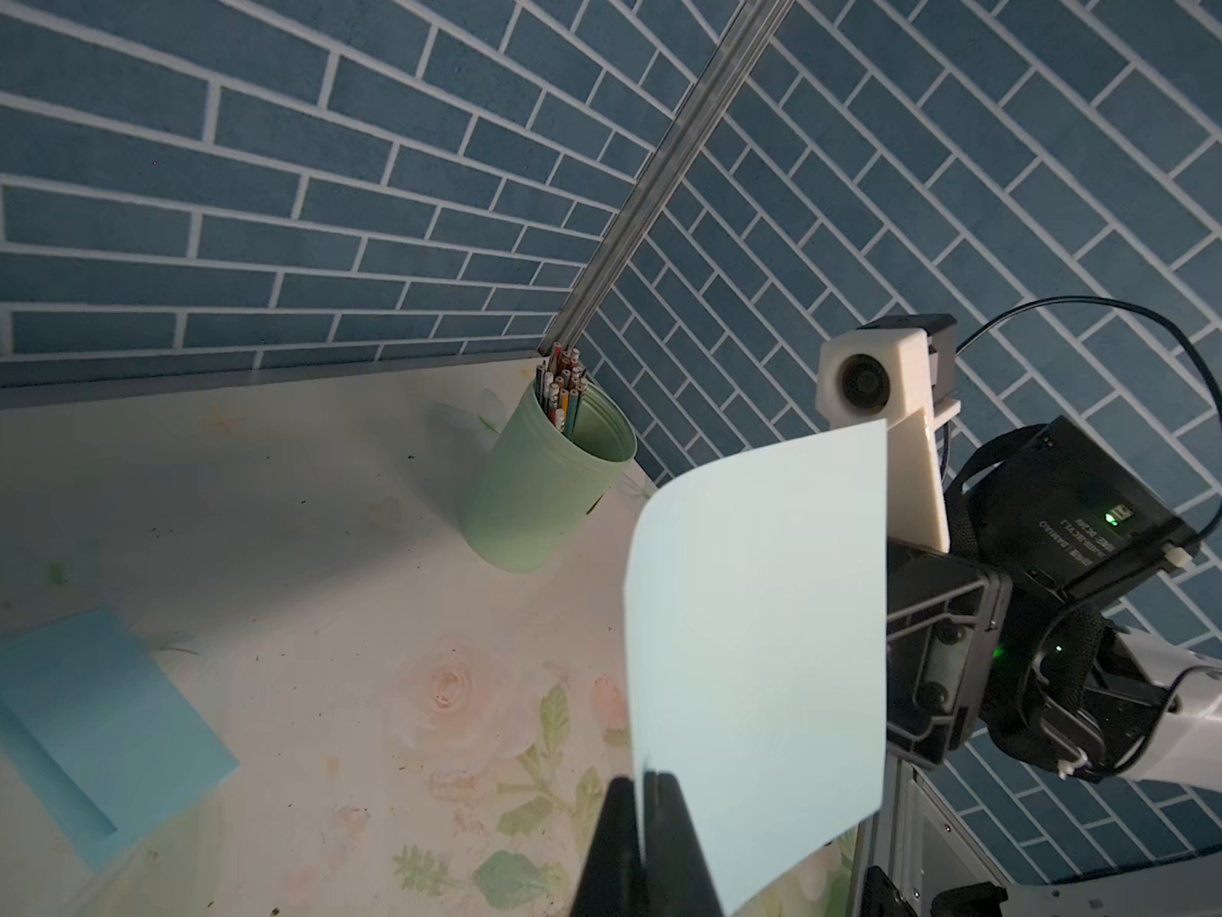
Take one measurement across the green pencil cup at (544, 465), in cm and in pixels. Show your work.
Real size ≈ 18.2 cm
Endpoints: (474, 550), (604, 394)
Size in the image = sqrt((604 - 474)^2 + (550 - 394)^2) = 203 px
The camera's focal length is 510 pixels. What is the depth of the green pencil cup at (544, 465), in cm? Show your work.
Distance = focal length * real size / size in the image = 510 * 18.2 / 203 = 45.7 cm
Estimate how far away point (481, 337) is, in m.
0.676
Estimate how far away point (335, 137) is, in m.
0.372
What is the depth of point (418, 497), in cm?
47.8
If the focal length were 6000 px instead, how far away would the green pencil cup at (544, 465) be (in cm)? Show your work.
Distance = focal length * real size / size in the image = 6000 * 18.2 / 203 = 537.9 cm
